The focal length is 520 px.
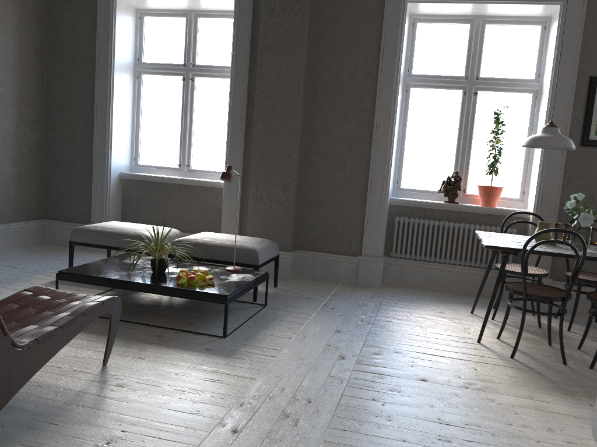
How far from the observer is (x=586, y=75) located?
15.1 feet

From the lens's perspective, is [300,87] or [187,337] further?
[300,87]

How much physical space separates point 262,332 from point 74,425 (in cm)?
153

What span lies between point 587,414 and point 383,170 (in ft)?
9.45

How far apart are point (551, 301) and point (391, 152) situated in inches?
80.8

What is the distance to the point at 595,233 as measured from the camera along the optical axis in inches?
185

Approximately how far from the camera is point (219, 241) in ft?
14.6

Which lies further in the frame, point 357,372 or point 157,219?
point 157,219

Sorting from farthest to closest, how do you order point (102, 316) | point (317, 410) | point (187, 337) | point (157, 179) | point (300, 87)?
point (157, 179), point (300, 87), point (102, 316), point (187, 337), point (317, 410)

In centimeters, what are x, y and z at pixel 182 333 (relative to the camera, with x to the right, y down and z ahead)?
(-93, 74, 345)

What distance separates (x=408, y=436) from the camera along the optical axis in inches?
93.2

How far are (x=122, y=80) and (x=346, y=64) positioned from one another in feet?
8.43

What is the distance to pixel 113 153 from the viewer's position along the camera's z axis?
5.75 meters

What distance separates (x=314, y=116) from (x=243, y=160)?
877 millimetres

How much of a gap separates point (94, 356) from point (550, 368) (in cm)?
283

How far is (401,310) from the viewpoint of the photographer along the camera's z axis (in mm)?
4439

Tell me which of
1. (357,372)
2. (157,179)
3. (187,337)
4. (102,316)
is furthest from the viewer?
(157,179)

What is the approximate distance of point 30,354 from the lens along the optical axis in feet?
7.51

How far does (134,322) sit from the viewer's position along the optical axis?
3568 mm

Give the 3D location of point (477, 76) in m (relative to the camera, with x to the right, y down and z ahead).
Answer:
(1.55, -1.46, 5.13)

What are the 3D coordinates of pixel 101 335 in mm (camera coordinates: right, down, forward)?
(-1399, 716, 3297)

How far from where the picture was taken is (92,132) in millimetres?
5743
